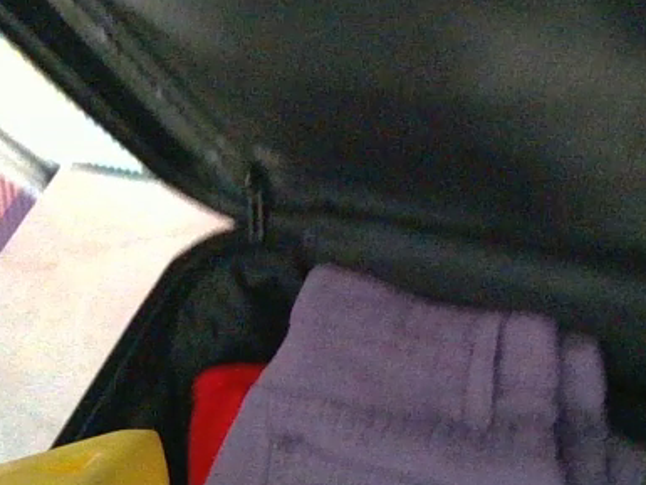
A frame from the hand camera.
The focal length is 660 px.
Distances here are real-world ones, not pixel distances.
spatial distance the spot at (390, 26) to the spot at (244, 213): 188 mm
the spot at (428, 405)–the spot at (531, 42) distance: 184 mm
camera depth of the spot at (428, 405): 309 mm
estimated depth of the spot at (0, 168): 751 mm
real distance the spot at (20, 311) to the spot at (420, 22): 546 mm
the spot at (20, 311) depth estimate: 635 mm
